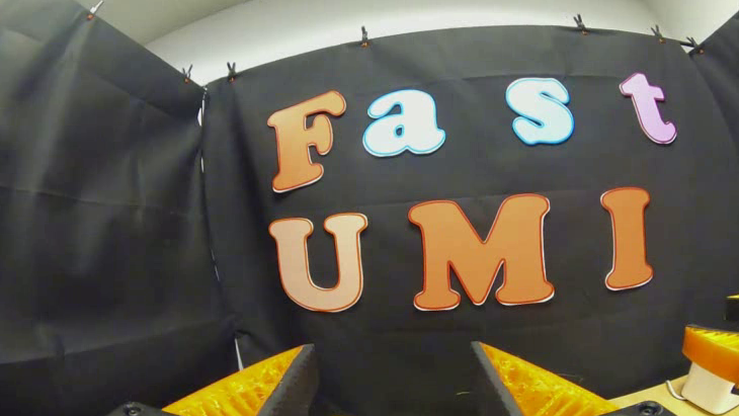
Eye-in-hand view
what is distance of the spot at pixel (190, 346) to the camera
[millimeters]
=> 814 mm
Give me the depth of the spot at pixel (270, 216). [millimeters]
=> 1075 mm
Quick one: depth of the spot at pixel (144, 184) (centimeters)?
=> 82.1 cm
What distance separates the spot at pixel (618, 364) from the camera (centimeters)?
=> 56.6 cm
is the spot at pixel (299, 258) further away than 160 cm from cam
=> No
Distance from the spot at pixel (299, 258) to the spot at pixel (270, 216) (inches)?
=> 7.8 in
